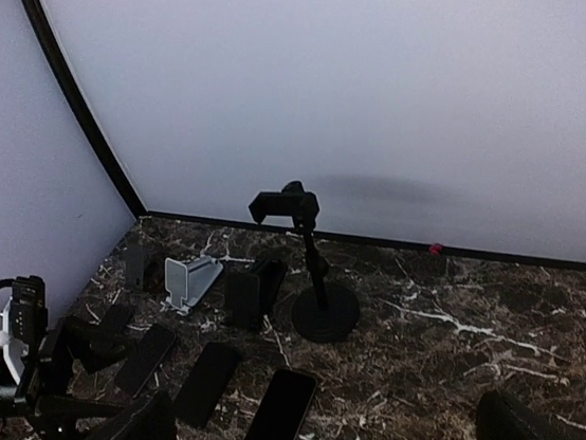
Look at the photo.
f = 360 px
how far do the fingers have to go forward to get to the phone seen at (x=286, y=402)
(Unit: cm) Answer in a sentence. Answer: The phone seen at (x=286, y=402) lies ahead of the gripper tips, along the gripper axis, by 26.8 cm.
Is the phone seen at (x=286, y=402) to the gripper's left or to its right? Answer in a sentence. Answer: For alignment with the phone seen at (x=286, y=402), the direction of travel is left.
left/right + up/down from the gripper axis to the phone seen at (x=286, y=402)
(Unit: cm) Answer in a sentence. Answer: The sideways and vertical offset from the gripper's axis to the phone seen at (x=286, y=402) is 5.7 cm left and 34.4 cm down.
